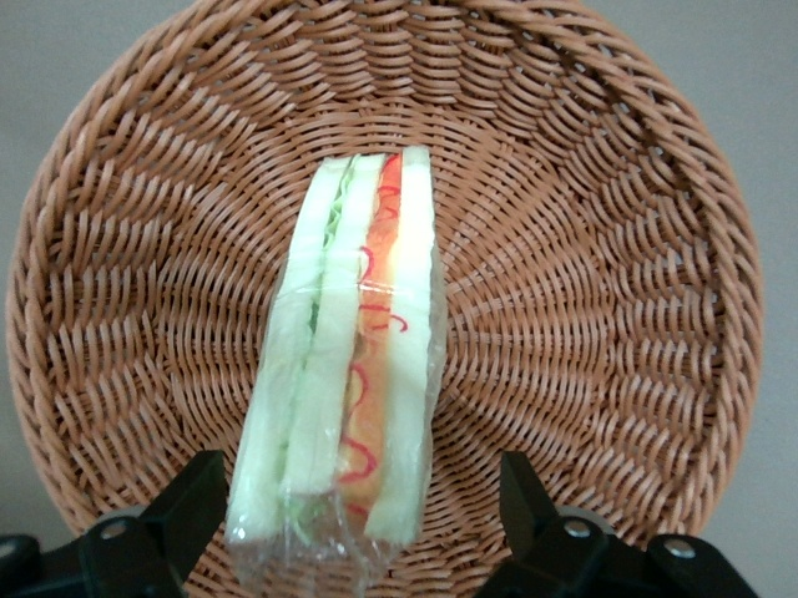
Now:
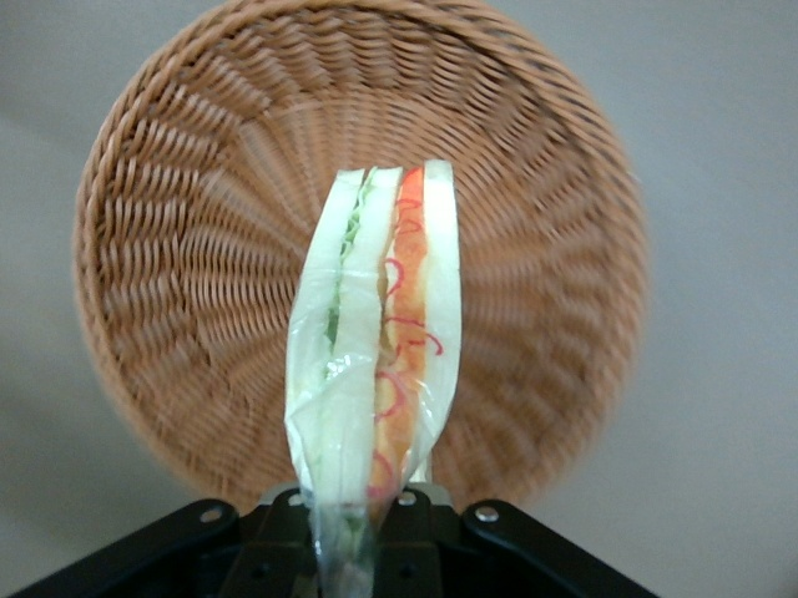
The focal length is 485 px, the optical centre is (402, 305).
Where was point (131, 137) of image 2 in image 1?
[111, 133]
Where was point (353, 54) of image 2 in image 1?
[411, 59]
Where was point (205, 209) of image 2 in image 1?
[196, 235]
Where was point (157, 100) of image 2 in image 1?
[153, 88]
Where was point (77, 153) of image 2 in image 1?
[31, 149]
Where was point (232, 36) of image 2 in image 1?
[264, 17]
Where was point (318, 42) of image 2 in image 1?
[371, 40]
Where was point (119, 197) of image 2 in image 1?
[84, 209]
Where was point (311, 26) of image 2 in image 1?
[366, 18]
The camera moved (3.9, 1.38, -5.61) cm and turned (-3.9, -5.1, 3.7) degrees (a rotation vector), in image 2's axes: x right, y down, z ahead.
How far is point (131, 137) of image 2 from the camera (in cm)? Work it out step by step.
Same point in image 1: (111, 133)
Lens distortion: small
With the camera's turn undone = (111, 133) rotated by (3.9, 5.1, -3.7) degrees = (150, 122)
Shift in x = 150 - 131 = 19 px
Pixels from centre = 150 - 402 = -252 px
Depth = (focal length * move right - pixels from centre * move ahead) / shift = (485 * 3.9 - (-252) * (-5.61)) / 19 = (1891.5 - 1413.72) / 19 = 477.78 / 19 = 25.1 cm
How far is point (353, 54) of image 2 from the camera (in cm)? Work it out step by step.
Same point in image 1: (411, 59)
Lens distortion: small
With the camera's turn undone = (411, 59) rotated by (3.9, 5.1, -3.7) degrees = (438, 13)
Shift in x = 438 - 353 = 85 px
Pixels from centre = 438 - 402 = 36 px
Depth = (focal length * move right - pixels from centre * move ahead) / shift = (485 * 3.9 - 36 * (-5.61)) / 85 = (1891.5 - (-201.96)) / 85 = 2093.46 / 85 = 24.6 cm
